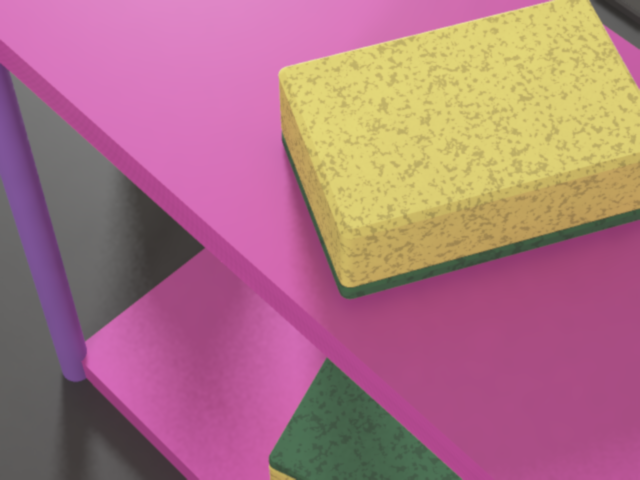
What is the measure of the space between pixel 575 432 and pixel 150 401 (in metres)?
0.314

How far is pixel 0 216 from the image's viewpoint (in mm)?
778

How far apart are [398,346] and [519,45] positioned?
3.96 inches

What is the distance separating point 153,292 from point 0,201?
11.0 cm

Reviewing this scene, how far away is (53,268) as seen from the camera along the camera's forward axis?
0.642m

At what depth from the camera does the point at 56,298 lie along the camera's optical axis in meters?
0.660

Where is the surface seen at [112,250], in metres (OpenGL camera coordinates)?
(-0.107, -0.005, -0.766)

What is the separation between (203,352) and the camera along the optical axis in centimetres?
71.3

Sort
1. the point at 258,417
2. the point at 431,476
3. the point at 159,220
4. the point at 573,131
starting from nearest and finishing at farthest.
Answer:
1. the point at 573,131
2. the point at 431,476
3. the point at 258,417
4. the point at 159,220

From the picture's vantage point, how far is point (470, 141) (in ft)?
1.437

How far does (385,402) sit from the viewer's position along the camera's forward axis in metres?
0.444

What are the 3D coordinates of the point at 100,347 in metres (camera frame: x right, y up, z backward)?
(-0.106, -0.052, -0.715)

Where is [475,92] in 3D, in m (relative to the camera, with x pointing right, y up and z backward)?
(0.047, 0.044, -0.448)

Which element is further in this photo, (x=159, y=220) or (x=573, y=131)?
(x=159, y=220)

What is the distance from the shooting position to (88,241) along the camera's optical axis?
0.769 m

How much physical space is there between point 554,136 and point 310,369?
294 mm

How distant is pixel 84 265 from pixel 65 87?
27.4 cm

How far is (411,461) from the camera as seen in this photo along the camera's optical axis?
2.131 ft

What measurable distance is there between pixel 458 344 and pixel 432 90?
0.077 metres

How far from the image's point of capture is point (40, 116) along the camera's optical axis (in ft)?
2.674

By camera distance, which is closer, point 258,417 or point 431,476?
point 431,476

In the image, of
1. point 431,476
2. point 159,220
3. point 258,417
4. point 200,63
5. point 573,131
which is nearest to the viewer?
point 573,131

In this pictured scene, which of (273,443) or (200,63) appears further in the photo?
(273,443)
